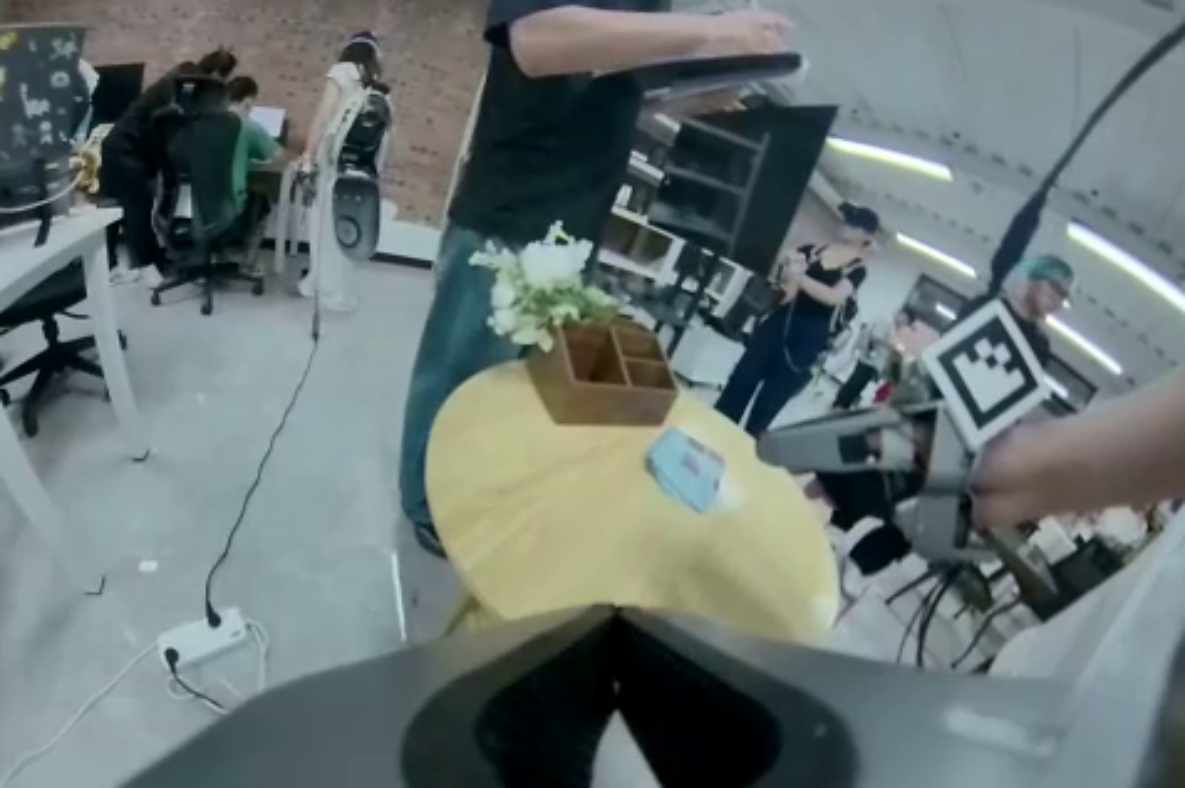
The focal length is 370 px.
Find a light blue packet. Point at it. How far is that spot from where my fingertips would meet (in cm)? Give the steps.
Where the fingertips would meet: at (633, 592), depth ~ 11.0 cm
Light blue packet: at (687, 467), depth ~ 51.2 cm
Forward = object depth - fingertip depth = 51.2 - 11.0 = 40.2 cm
Right of the fingertips ~ 10.3 cm
Down from the fingertips ~ 1.2 cm
Total distance = sqrt(forward**2 + right**2 + down**2) = sqrt(40.2**2 + 10.3**2 + 1.2**2) = 41.5 cm
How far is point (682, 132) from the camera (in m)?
1.892
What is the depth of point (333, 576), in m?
0.820
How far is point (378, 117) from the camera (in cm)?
137.6
